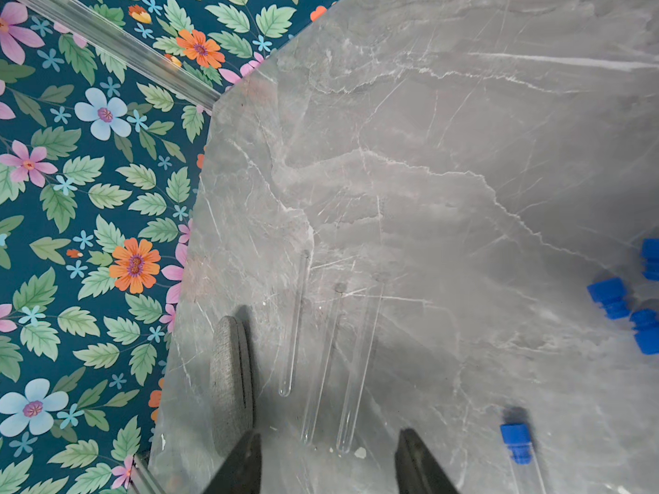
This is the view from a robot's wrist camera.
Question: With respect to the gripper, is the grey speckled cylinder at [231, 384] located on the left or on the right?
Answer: left

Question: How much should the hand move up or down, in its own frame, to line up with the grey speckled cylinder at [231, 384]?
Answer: down 204 mm

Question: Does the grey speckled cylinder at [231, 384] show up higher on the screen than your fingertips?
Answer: yes

